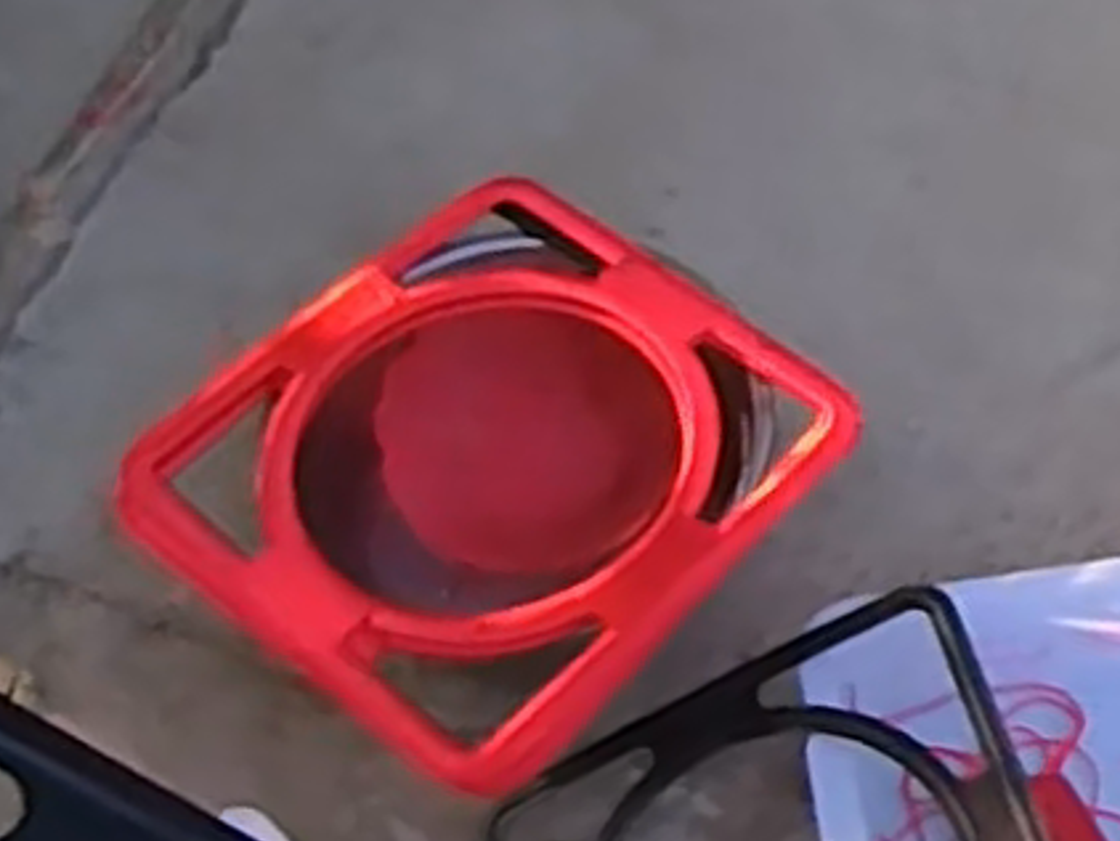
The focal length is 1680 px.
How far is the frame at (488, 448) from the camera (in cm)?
102.5
